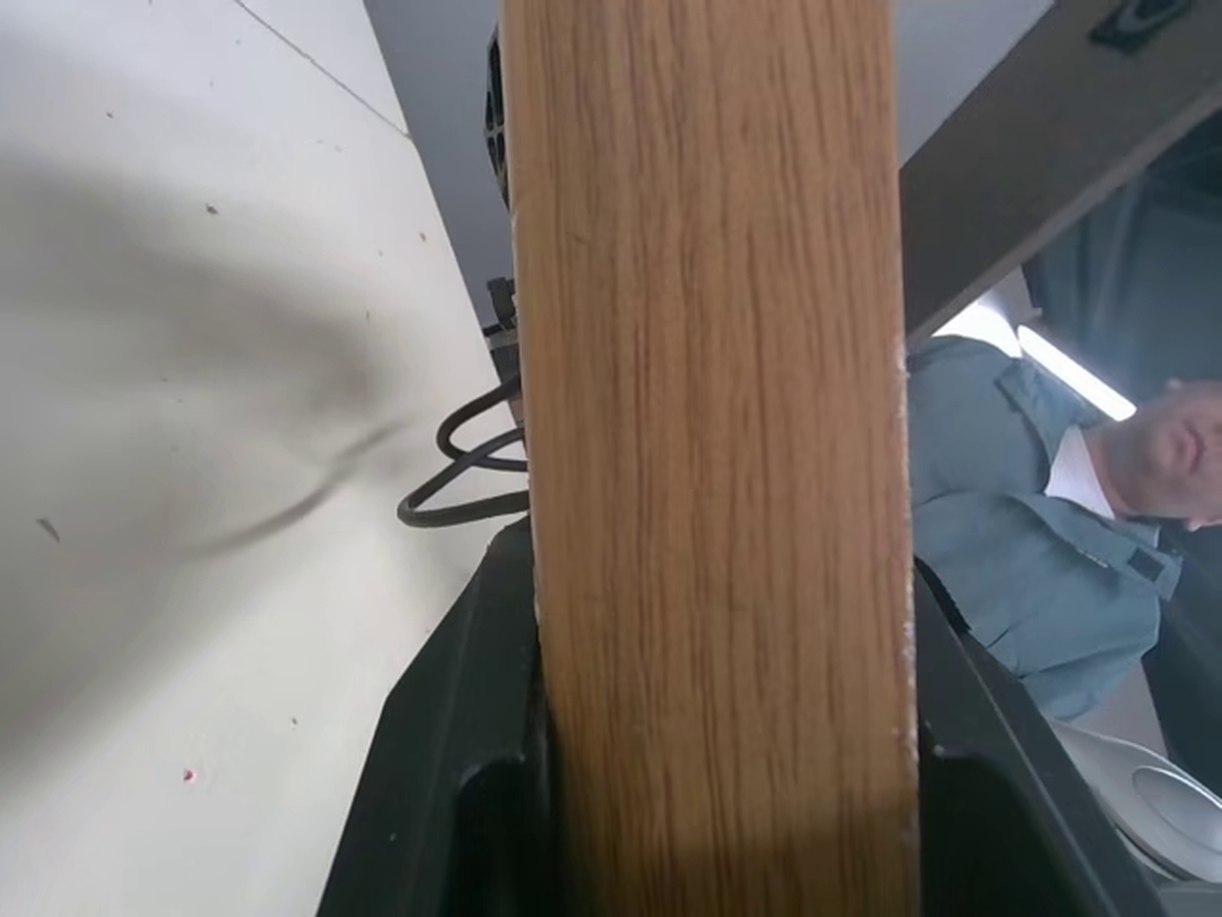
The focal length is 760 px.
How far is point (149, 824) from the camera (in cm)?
16.5
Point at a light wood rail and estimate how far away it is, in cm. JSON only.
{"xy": [707, 478], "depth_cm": 5.9}
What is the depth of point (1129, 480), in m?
0.906
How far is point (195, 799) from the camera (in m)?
0.179
